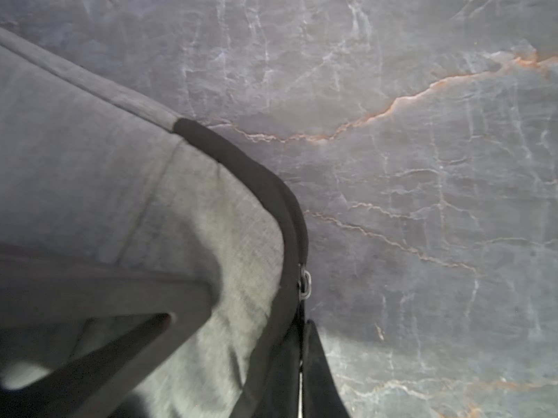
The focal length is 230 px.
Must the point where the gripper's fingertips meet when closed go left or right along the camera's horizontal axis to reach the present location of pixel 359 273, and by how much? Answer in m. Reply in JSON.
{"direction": "right", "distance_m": 0.031}

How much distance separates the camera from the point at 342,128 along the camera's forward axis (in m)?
0.109

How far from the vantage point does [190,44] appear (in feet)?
0.408

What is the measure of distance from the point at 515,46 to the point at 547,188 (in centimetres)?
5.9

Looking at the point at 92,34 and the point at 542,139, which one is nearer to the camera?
the point at 542,139

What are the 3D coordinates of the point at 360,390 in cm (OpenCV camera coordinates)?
(3.8, 7.9, 10.7)

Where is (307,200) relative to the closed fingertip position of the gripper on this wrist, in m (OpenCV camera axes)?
(0.007, -0.053, 0.017)

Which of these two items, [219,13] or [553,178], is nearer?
[553,178]

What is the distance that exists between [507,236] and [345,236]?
0.227 feet

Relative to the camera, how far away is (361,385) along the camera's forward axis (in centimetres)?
10.7

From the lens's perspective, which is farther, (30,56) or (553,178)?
(30,56)

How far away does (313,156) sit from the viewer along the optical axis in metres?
0.112

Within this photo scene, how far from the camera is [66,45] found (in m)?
0.139

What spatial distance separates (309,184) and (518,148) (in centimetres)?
9.1

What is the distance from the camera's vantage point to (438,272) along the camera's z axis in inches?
3.96

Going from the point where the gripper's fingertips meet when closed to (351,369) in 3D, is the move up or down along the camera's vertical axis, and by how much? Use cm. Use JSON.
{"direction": "down", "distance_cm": 2.0}

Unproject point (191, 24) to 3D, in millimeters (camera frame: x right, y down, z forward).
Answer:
(-45, -90, 124)

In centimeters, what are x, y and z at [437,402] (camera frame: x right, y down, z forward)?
(7.1, 8.0, 10.1)

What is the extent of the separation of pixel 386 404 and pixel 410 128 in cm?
11.9

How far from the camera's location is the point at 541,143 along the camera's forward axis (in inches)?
3.63

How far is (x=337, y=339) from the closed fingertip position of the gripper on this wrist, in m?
0.026

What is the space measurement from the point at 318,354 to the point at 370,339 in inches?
1.70

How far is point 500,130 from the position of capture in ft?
0.313

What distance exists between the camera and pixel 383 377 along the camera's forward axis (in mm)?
105
